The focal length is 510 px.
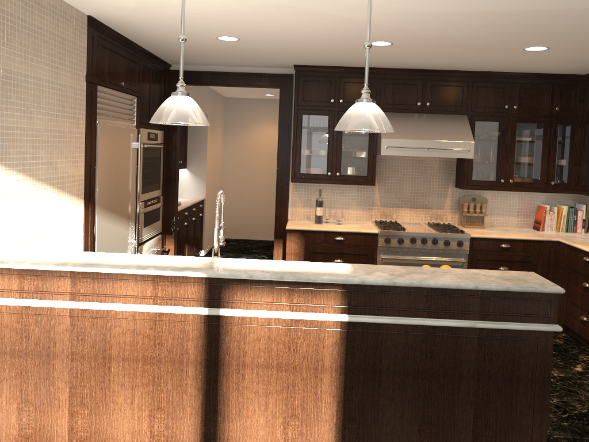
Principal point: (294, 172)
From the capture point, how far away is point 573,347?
15.1ft

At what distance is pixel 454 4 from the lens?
9.86ft

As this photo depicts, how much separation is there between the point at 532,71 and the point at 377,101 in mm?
1605

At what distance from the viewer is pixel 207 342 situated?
2.50 meters

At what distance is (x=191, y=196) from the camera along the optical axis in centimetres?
780

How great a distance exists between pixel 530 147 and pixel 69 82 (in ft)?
14.7

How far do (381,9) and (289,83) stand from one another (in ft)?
8.54

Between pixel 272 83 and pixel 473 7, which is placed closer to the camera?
pixel 473 7

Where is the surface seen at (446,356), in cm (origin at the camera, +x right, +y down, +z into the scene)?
(74, 89, 247)

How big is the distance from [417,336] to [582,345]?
3.11 meters

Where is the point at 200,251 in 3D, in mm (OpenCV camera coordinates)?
(-1425, 1185, 7694)

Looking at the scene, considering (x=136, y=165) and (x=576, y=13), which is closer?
(x=576, y=13)

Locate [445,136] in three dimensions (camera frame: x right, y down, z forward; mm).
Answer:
(1529, -373, 5144)

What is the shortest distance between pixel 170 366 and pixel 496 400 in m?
1.60

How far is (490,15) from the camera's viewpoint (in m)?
3.21

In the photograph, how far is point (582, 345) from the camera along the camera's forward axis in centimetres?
467

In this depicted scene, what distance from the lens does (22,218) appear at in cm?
289

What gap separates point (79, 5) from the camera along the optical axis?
336 centimetres

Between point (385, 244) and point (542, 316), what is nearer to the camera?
point (542, 316)

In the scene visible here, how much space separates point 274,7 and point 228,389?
225 centimetres

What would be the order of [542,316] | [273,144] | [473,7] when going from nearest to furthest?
[542,316] → [473,7] → [273,144]

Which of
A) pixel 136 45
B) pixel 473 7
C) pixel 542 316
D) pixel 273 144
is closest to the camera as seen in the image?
pixel 542 316

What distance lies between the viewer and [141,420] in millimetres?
2526
